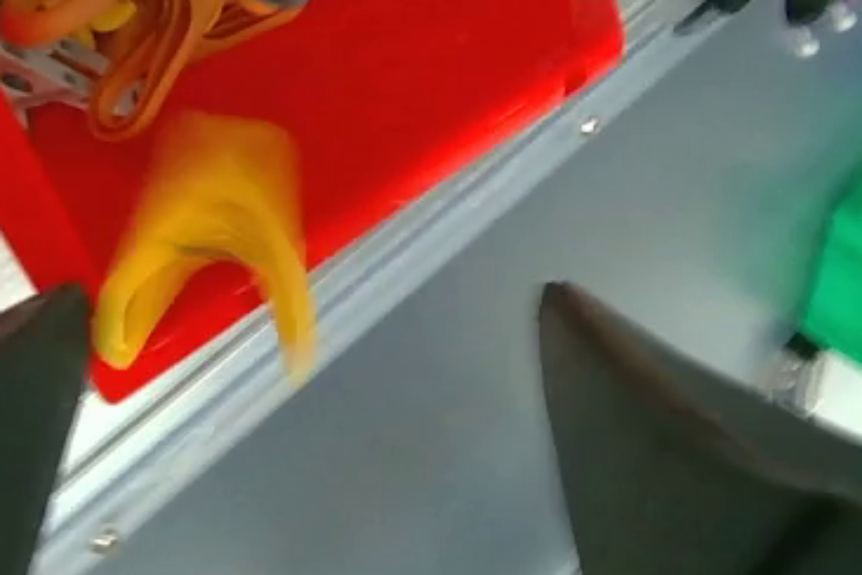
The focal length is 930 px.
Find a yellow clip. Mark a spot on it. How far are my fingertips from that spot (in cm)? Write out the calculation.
Where the fingertips would meet: at (307, 298), depth: about 14.9 cm
Yellow clip: at (220, 192), depth: about 16.1 cm
Forward = object depth - fingertip depth = 16.1 - 14.9 = 1.2 cm
Right of the fingertips: about -1.6 cm
Down from the fingertips: about -1.7 cm
Straight-line distance = sqrt(forward^2 + right^2 + down^2) = sqrt(1.2^2 + (-1.6)^2 + (-1.7)^2) = 2.6 cm
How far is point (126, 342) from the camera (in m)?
0.150
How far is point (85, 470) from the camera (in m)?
0.297
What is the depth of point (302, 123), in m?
0.206
